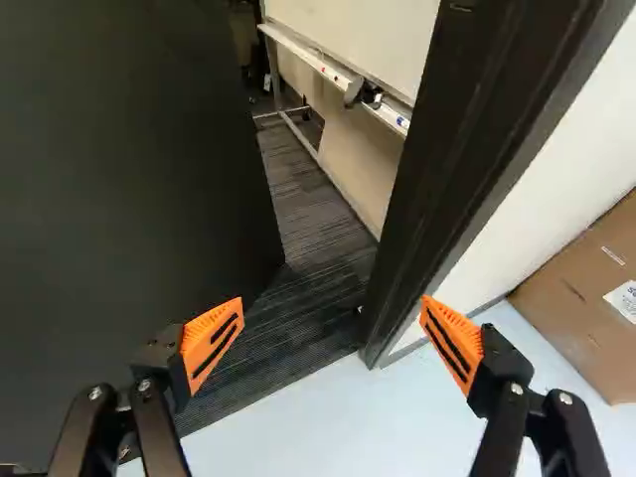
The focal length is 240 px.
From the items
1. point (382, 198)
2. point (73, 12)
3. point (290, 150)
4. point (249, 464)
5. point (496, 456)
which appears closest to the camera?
point (496, 456)

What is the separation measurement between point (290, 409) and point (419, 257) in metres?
0.758

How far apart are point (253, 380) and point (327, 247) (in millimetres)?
687

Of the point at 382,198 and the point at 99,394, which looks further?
the point at 382,198

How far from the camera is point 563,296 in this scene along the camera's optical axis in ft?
2.703

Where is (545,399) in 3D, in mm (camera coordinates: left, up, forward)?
(-97, -67, 101)

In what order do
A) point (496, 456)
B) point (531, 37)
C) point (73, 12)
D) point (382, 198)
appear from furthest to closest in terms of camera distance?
point (382, 198) > point (73, 12) > point (531, 37) > point (496, 456)

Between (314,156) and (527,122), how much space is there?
5.090ft

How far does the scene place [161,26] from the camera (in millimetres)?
401

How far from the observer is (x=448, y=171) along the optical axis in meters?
0.269

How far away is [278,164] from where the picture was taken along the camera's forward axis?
173.1 centimetres

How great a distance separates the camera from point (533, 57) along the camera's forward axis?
167 millimetres

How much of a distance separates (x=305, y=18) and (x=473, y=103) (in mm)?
1278

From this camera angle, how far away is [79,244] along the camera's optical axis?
433 mm

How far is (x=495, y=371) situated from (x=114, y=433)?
17.4 cm

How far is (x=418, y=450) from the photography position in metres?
0.746

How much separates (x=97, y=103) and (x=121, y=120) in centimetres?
3.9

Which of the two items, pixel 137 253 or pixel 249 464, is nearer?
pixel 137 253

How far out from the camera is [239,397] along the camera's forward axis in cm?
83.9

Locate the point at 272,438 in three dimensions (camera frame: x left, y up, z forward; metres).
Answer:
(0.180, -0.628, 0.771)

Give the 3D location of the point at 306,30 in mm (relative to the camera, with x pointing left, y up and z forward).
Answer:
(96, 1024, 1093)

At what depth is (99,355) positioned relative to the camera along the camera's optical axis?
0.553 m

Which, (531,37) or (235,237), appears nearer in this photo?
(531,37)
